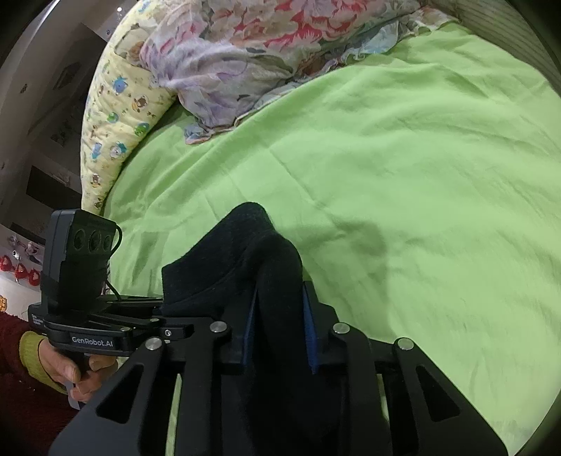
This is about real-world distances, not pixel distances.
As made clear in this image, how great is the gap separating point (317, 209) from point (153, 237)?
0.21m

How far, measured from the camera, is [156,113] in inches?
10.93

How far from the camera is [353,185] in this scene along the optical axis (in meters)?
0.14

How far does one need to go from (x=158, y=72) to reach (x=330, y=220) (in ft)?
0.98

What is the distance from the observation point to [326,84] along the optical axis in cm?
16.7

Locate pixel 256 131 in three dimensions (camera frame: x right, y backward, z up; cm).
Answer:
(-2.0, -19.4, 9.6)

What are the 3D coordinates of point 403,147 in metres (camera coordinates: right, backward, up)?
(0.089, -0.126, 0.059)

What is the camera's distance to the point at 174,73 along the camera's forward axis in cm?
20.0

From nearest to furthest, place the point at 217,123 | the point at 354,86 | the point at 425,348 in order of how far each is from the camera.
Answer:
the point at 425,348 → the point at 354,86 → the point at 217,123

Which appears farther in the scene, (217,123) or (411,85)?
(217,123)

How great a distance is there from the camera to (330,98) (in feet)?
0.54

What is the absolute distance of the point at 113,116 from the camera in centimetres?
25.0

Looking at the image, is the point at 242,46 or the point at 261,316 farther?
the point at 242,46

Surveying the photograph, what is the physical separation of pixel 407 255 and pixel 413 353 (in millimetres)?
64

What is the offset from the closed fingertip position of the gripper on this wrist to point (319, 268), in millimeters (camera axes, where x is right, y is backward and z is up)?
(26, -9, 12)

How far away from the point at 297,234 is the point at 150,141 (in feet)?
0.99

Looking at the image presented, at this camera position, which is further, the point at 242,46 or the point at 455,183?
the point at 242,46

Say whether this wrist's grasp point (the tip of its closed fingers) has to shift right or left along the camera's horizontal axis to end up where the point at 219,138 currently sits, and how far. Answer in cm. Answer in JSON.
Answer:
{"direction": "left", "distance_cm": 6.9}

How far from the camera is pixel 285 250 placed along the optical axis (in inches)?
4.82

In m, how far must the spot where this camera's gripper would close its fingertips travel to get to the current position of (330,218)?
0.06

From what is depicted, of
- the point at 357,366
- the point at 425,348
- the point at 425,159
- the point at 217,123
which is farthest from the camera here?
the point at 217,123

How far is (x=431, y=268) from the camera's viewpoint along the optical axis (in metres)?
0.10

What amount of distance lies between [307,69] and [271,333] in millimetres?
251

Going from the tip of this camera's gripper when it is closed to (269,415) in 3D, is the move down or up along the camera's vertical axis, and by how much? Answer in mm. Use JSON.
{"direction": "down", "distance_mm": 68}

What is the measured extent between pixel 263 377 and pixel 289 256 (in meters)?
0.07

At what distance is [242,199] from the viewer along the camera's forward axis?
19.2cm

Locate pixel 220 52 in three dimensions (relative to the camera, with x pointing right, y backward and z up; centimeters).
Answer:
(-6.3, -17.3, 19.7)
